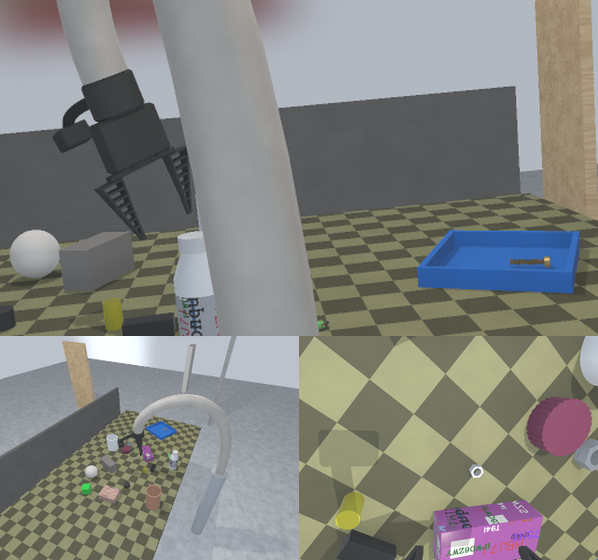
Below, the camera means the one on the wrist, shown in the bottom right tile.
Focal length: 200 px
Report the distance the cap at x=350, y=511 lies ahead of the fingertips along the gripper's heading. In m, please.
0.039 meters along the approach axis.

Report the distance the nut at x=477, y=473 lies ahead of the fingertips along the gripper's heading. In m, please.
0.094 meters along the approach axis.

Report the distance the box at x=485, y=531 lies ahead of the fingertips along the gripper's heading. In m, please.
0.068 meters along the approach axis.

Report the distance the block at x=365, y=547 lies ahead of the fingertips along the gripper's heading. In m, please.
0.056 meters along the approach axis.

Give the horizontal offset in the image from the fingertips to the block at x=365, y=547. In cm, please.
It's 9.4 centimeters to the left.

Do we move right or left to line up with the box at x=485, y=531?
Should be right.

